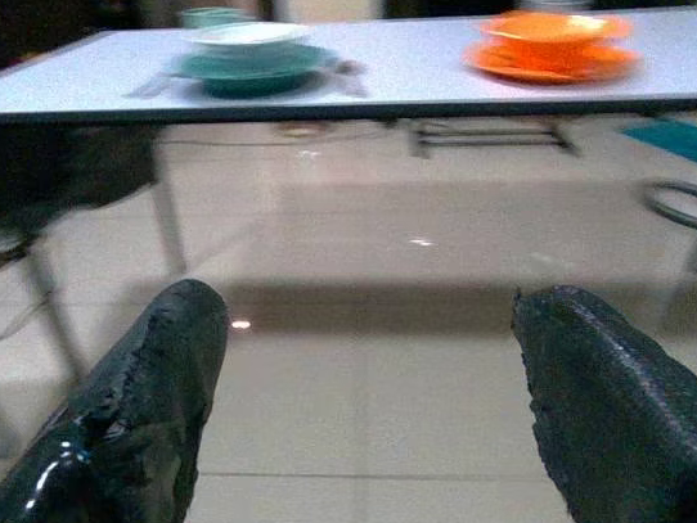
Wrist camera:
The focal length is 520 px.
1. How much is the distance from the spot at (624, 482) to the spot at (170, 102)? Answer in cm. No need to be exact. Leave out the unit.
73
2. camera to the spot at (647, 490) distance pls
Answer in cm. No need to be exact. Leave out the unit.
6
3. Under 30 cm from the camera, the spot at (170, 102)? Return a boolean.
False
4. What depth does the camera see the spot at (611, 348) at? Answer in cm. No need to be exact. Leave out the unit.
7
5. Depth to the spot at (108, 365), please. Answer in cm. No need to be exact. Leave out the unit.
7
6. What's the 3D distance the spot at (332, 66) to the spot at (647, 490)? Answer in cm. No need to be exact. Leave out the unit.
77
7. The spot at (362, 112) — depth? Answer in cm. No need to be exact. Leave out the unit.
64
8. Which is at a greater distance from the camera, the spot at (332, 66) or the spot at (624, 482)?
spot at (332, 66)
